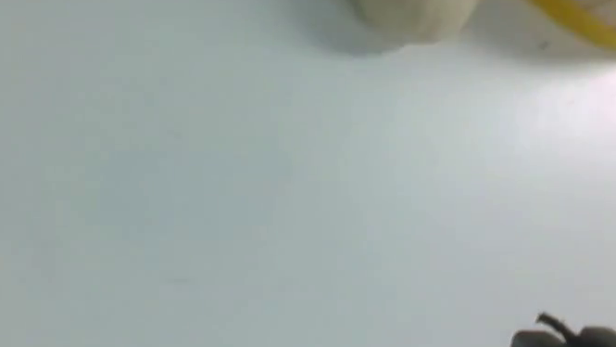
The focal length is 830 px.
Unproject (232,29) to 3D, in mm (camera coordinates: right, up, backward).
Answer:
(-28, 54, -313)

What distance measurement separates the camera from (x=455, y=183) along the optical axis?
1.152ft

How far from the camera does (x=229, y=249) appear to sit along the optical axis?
29.8 centimetres

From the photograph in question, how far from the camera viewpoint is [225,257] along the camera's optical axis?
297mm

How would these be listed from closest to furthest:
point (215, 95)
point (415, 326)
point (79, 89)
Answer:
1. point (79, 89)
2. point (215, 95)
3. point (415, 326)

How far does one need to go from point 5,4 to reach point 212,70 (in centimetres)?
7.6

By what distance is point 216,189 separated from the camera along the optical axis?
300 millimetres

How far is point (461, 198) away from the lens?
351 mm

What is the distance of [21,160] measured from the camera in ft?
0.880

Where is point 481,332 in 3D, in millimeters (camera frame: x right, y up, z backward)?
(70, -64, -345)

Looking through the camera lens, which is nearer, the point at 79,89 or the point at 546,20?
the point at 79,89

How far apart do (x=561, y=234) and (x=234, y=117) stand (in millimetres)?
159

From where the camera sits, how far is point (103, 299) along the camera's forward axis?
274 millimetres

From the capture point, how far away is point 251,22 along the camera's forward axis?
318mm

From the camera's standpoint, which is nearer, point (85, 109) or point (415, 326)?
point (85, 109)

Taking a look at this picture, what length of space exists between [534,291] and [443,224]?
0.052 m

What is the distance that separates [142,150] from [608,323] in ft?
0.731

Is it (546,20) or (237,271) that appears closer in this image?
(237,271)

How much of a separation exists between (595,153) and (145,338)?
22.5 centimetres

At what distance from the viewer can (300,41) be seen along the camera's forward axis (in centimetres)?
32.7

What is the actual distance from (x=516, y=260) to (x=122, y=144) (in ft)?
0.572

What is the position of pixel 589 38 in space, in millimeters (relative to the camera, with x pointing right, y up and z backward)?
(127, 61, -395)

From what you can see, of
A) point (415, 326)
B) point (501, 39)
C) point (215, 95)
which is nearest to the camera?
point (215, 95)
